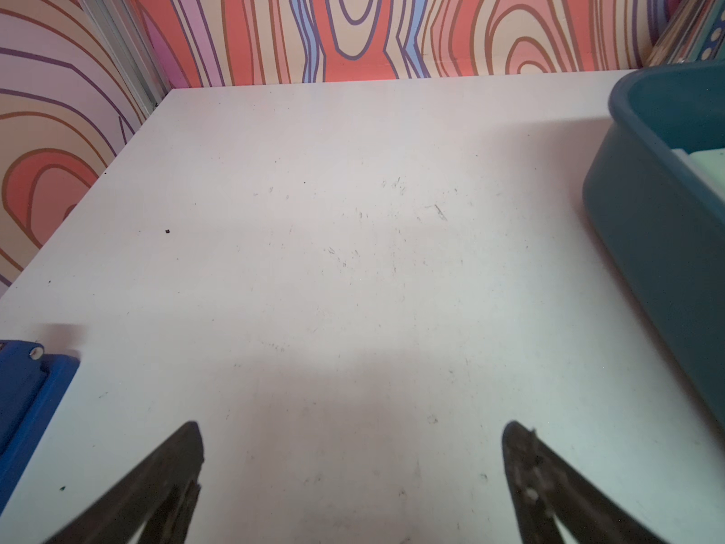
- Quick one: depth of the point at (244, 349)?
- I'd estimate 17 cm.
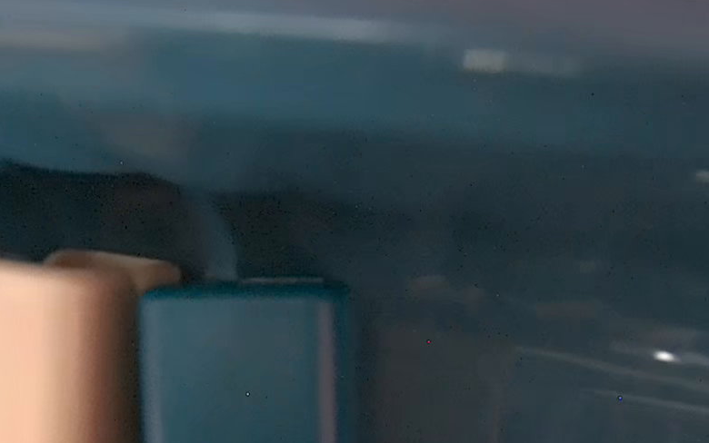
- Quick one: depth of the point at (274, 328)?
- I'd estimate 8 cm.
